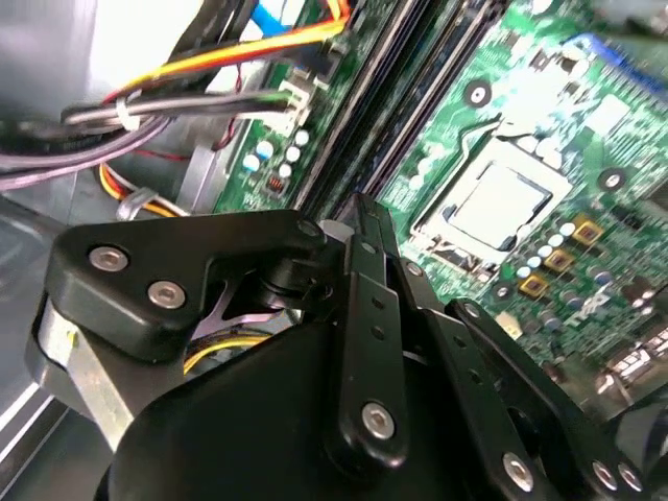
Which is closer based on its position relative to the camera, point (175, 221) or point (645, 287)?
point (175, 221)

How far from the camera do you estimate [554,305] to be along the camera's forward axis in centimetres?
22.4

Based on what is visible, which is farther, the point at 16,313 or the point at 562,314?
the point at 562,314

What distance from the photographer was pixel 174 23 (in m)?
0.19

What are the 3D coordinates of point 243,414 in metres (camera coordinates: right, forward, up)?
(-0.014, 0.063, -0.026)

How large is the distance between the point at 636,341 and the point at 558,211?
0.10 m

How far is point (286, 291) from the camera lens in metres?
0.11

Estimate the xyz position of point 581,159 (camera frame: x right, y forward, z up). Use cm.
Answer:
(11.1, 18.2, 3.9)

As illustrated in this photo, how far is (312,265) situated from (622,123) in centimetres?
15.2

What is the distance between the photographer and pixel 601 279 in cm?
21.0

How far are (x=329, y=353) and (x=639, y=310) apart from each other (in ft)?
0.71

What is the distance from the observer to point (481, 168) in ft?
0.61

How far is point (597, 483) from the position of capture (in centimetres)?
7.7

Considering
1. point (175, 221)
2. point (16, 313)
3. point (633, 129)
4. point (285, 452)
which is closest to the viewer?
point (285, 452)

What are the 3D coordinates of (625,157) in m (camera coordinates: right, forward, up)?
(0.129, 0.180, 0.040)

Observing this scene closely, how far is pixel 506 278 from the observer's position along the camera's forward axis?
0.22 metres

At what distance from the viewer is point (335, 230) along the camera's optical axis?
0.14m

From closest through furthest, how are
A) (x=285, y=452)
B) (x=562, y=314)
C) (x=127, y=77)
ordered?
(x=285, y=452), (x=127, y=77), (x=562, y=314)

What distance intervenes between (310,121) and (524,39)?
3.60 inches

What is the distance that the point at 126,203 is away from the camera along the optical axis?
186 mm

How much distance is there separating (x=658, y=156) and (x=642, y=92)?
31 mm

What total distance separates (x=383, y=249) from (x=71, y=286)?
0.289ft

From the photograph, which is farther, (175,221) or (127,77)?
(127,77)
